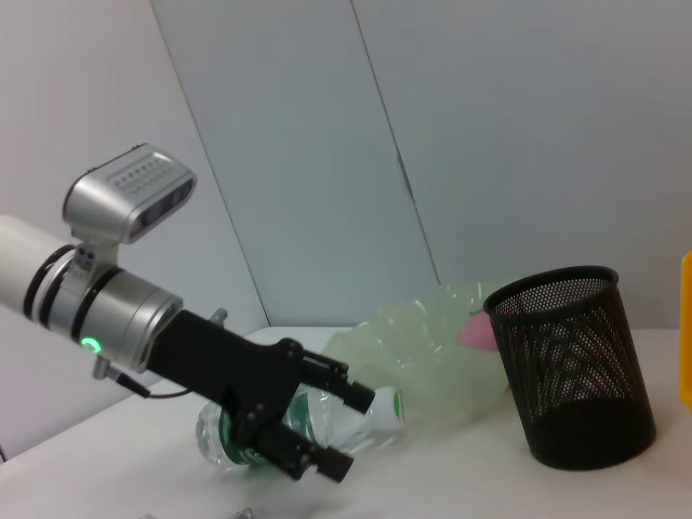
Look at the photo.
<question>Who is nearer to the camera, point 390,325 or point 262,135?</question>
<answer>point 390,325</answer>
<question>what depth is point 617,181 at</question>
<answer>0.530 metres</answer>
<question>Between point 516,366 and point 230,329, what's closest to the camera?</question>
<answer>point 516,366</answer>
